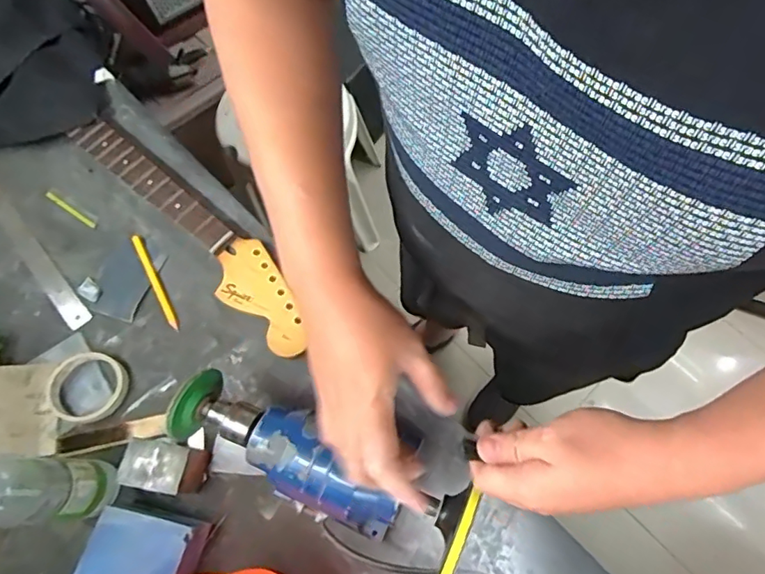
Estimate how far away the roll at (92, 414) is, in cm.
63.6
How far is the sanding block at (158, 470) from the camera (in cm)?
59.0
